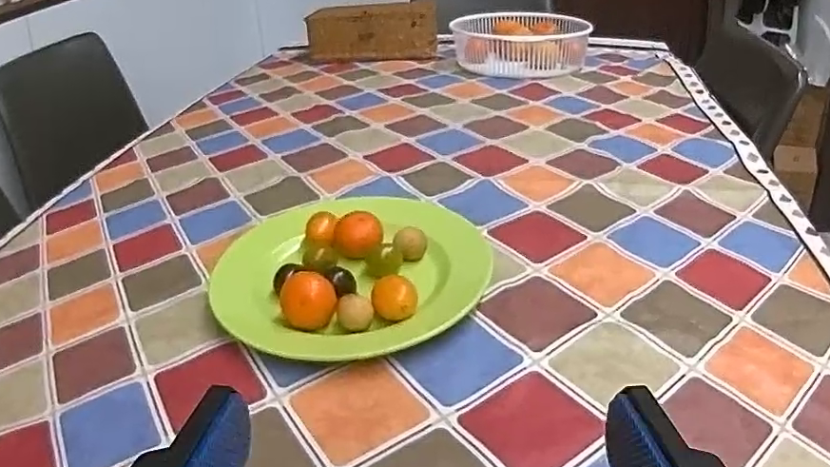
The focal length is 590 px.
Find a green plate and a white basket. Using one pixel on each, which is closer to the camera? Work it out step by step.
Green plate: at (453, 273), depth ≈ 44.3 cm
White basket: at (491, 54), depth ≈ 94.0 cm
Depths: 44.3 < 94.0
Answer: green plate
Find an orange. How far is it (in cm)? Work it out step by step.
Location: (305, 299)
Edge pixels: (308, 271), (308, 330)
Apparent span = 330 − 271 = 59 px
True span ≈ 4.0 cm
Distance from the camera = focal length × true span / apparent span = 590 × 4.0 / 59 = 40.0 cm
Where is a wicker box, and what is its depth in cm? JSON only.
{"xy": [342, 32], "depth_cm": 109.4}
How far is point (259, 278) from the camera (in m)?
0.456
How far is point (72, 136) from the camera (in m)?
1.100
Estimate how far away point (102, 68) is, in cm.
119.6
